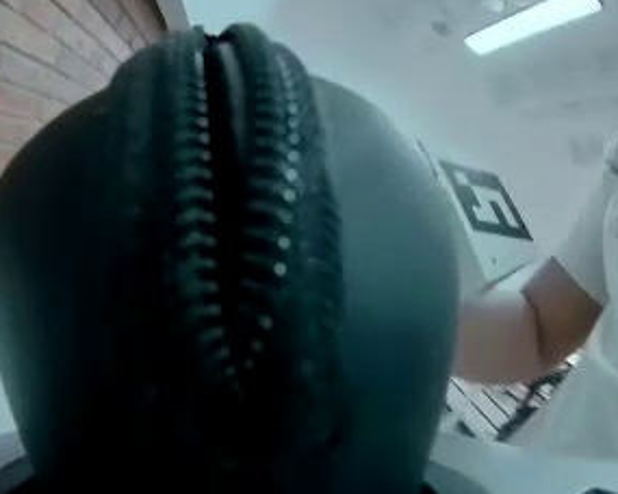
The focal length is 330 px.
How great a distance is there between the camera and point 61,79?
54.8 centimetres

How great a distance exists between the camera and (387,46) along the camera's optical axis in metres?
2.985

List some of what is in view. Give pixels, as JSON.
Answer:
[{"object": "black dome-shaped zippered glasses case", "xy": [215, 349]}]

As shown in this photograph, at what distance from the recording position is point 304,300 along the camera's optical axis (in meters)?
0.069

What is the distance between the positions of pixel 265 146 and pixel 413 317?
0.051m

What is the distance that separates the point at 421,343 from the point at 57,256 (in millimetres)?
86

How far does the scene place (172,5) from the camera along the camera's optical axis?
2.370 ft

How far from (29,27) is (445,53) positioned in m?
3.238

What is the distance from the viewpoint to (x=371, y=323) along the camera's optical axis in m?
0.074

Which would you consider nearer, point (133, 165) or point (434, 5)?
point (133, 165)

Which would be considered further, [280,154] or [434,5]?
[434,5]

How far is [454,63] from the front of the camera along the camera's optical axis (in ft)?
9.188

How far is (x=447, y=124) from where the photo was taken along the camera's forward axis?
3.171 meters

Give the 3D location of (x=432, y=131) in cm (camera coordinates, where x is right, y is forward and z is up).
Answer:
(124.4, 323.9, 112.1)

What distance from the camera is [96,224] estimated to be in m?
0.059

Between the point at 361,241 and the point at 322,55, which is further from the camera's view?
the point at 322,55

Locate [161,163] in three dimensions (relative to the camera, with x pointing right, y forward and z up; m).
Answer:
(-0.031, 0.065, 0.018)
